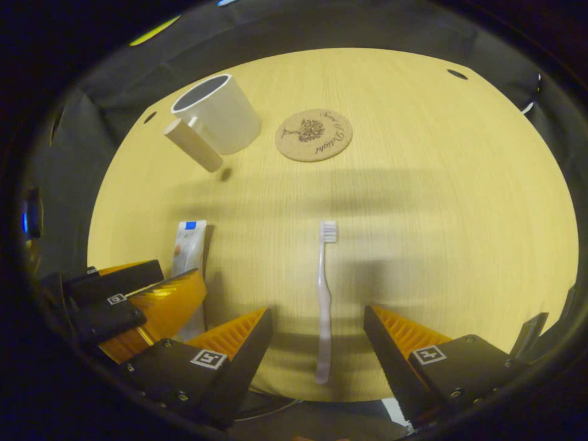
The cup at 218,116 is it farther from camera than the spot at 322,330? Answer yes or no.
yes

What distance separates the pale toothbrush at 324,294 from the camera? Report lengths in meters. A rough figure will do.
0.15 m

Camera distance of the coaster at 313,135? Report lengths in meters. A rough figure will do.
0.20 m

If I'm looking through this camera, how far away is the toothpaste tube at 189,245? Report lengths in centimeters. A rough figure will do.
17 cm

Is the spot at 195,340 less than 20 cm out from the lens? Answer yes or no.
yes

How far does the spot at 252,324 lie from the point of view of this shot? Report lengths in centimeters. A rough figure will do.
12 cm

